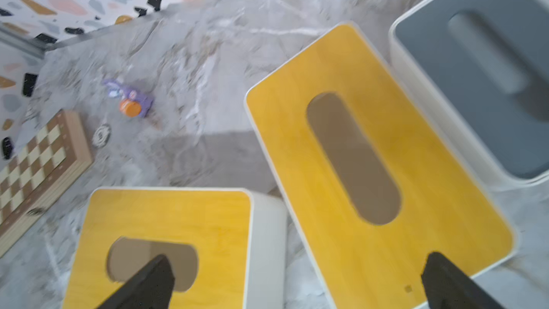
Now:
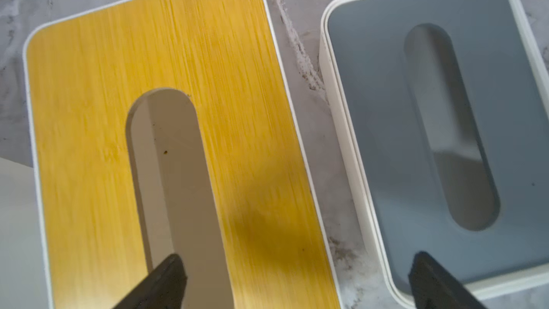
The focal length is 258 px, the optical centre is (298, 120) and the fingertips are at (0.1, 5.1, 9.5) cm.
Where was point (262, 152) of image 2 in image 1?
[385, 104]
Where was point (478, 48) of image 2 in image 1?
[505, 12]
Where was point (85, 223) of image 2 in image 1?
[300, 174]
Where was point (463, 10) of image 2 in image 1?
out of view
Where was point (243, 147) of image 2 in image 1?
[373, 106]
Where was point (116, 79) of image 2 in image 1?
[294, 98]
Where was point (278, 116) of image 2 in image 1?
[387, 85]
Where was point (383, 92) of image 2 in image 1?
[448, 58]
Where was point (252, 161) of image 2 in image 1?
[380, 110]
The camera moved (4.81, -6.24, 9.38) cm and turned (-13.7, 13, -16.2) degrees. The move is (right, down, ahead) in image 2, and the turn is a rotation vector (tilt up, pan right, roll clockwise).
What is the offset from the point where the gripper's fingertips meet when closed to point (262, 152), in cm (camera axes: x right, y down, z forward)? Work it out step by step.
Match in image 1: (385, 104)
Lens distortion: small
Without the rotation = (385, 104) rotated by (13.7, -13, 16.2) degrees = (335, 60)
Shift in y = 60 - 152 = -92 px
Pixels from centre = 60 - 120 = -60 px
Depth = (focal length * move down - pixels from centre * move ahead) / shift = (258 * (-6.24) - (-60) * 9.38) / (-92) = (-1609.92 - (-562.8)) / (-92) = -1047.12 / (-92) = 11.4 cm
Right of the camera = (x - centre x) * depth / focal length = (262 - 298) * 11.4 / 258 = -1.6 cm
Down from the camera = (y - centre y) * depth / focal length = (152 - 120) * 11.4 / 258 = 1.4 cm
From the fingertips = (right, down, depth) - fingertips = (-1.6, 1.4, 11.4) - (0.1, 5.1, 9.5) = (-1.7, -3.7, 1.9) cm
Would the fingertips close on that exact spot? no
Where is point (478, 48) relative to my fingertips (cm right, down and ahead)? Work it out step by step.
Match in image 1: (505, 12)
Lens distortion: small, but non-square pixels can throw off triangulation
Depth by eye ≈ 15.7 cm
Right of the camera ≈ 11.0 cm
Down from the camera ≈ -4.1 cm
From the fingertips = (right, down, depth) - fingertips = (11.0, -4.1, 15.7) - (0.1, 5.1, 9.5) = (10.9, -9.2, 6.2) cm
Would the fingertips close on that exact spot? no
